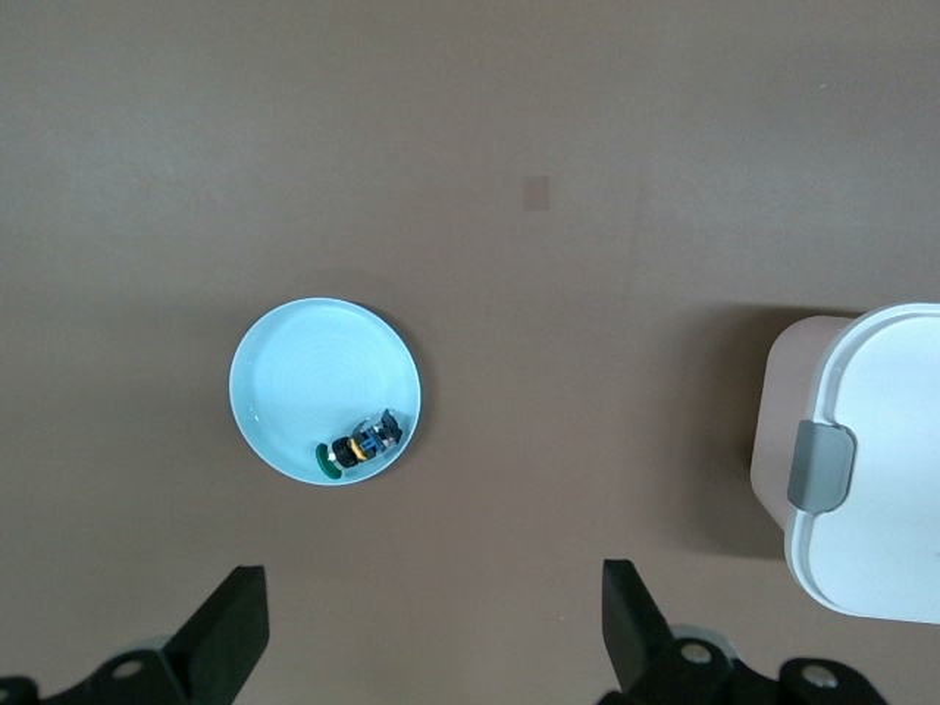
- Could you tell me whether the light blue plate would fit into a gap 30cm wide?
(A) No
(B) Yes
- (B)
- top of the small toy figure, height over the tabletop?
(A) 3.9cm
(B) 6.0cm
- (A)
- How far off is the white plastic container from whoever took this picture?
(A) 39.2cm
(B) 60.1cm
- (A)
